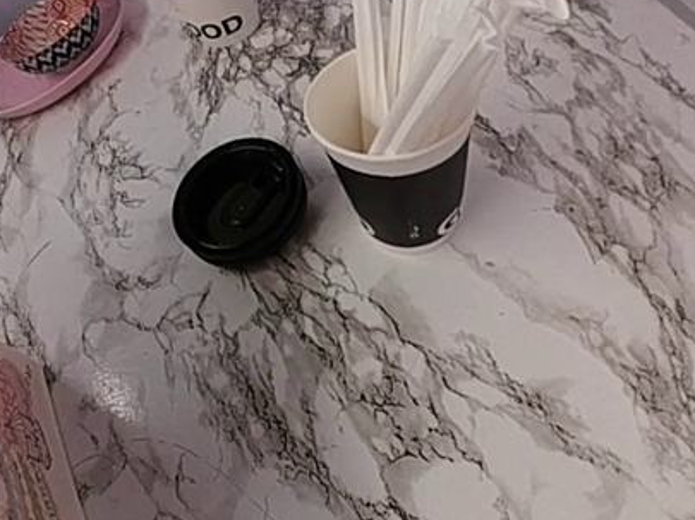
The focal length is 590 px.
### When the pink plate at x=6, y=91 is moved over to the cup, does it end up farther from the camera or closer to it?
closer

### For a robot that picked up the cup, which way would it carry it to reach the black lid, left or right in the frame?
left

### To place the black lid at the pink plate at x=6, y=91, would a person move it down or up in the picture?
up

